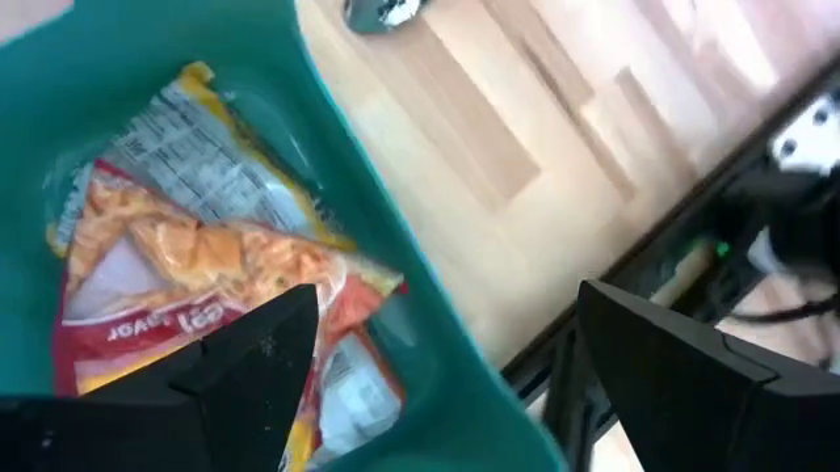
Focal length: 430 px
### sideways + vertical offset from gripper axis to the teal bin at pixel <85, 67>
150 millimetres to the left; 60 millimetres up

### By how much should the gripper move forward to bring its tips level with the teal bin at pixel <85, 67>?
94 millimetres

